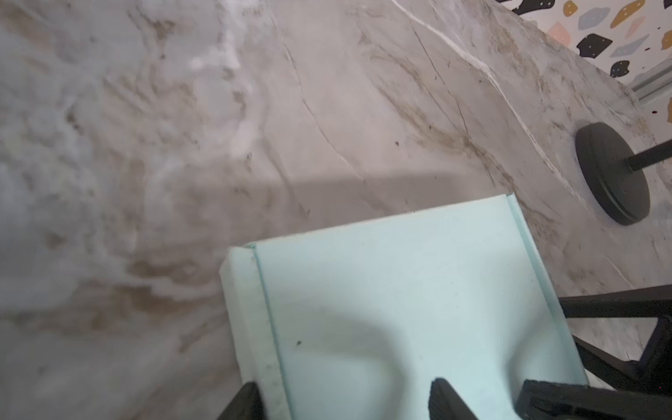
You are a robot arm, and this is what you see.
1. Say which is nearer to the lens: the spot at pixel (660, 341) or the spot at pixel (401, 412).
The spot at pixel (401, 412).
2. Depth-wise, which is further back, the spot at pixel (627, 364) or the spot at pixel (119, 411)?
The spot at pixel (627, 364).
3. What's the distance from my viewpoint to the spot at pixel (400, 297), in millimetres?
110 mm.
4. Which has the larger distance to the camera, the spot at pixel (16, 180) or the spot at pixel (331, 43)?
The spot at pixel (331, 43).
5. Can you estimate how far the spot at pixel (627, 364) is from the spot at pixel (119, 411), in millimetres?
239 mm.
